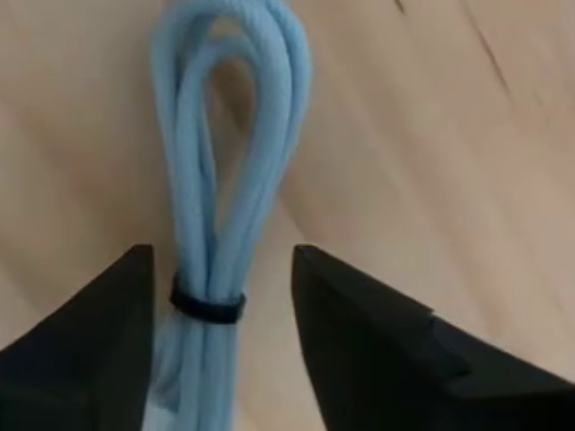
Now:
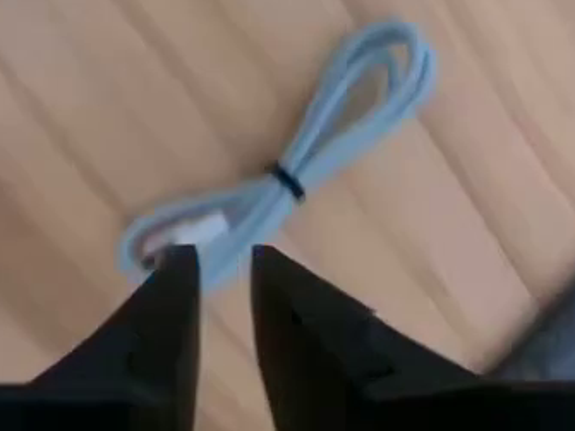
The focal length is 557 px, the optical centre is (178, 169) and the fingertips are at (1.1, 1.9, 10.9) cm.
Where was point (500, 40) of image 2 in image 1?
[472, 209]
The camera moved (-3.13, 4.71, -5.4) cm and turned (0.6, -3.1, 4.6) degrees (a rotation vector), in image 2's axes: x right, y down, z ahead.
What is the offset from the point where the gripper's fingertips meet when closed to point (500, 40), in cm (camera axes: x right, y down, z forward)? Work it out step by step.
In image 1: (472, 209)
Lens distortion: small
Corrected for the turn = (472, 209) rotated by (-0.6, 3.1, -4.6) degrees = (514, 190)
Parallax in y = 190 - 40 = 150 px
Pixels from centre = 190 - 169 = 21 px
Depth = (focal length * move down - pixels from centre * move ahead) / parallax = (557 * 4.71 - 21 * (-5.4)) / 150 = (2623.47 - (-113.4)) / 150 = 2736.87 / 150 = 18.2 cm
Right of the camera = (x - centre x) * depth / focal length = (500 - 178) * 18.2 / 557 = 10.5 cm
Down from the camera = (y - centre y) * depth / focal length = (40 - 169) * 18.2 / 557 = -4.2 cm
From the fingertips = (right, down, depth) - fingertips = (10.5, -4.2, 18.2) - (1.1, 1.9, 10.9) = (9.4, -6.1, 7.3) cm
Is that point where the fingertips would close? no
